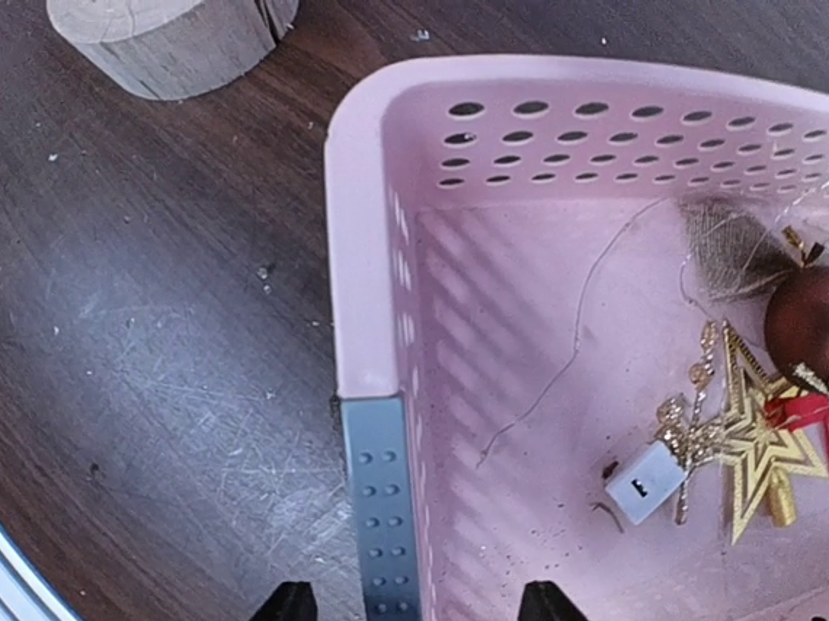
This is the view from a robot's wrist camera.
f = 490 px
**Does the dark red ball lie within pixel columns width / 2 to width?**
yes

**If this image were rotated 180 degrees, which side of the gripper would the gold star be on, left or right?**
left

